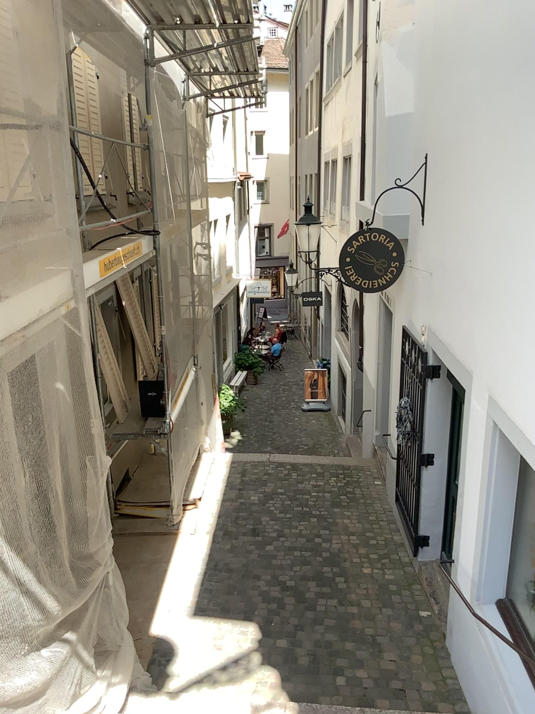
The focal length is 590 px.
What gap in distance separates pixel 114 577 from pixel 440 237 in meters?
3.39

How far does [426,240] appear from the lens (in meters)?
4.88

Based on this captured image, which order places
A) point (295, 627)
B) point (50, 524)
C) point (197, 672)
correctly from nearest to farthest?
1. point (50, 524)
2. point (197, 672)
3. point (295, 627)

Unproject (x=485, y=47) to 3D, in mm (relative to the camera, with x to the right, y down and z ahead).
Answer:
(1266, -1798, 3477)

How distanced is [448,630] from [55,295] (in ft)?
11.8

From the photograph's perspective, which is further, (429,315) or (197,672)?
(429,315)

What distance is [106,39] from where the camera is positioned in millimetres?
4227

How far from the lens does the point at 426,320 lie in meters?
4.91

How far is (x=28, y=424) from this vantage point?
2.62 m

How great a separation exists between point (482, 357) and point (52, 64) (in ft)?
9.40

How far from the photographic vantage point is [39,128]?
2736 mm

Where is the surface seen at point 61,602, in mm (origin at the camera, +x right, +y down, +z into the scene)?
(-1051, 1254, 3012)

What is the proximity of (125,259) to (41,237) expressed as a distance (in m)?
1.93

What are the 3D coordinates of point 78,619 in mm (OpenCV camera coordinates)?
(-1057, 1465, 3295)

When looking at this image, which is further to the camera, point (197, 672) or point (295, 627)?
point (295, 627)

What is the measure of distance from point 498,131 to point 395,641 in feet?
12.3

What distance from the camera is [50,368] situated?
2.93 m

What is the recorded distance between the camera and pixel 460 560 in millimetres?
4195

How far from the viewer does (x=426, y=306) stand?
193 inches

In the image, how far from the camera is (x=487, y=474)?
3625 millimetres

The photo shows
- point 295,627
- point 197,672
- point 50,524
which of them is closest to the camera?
point 50,524

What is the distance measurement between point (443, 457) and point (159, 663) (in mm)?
2622
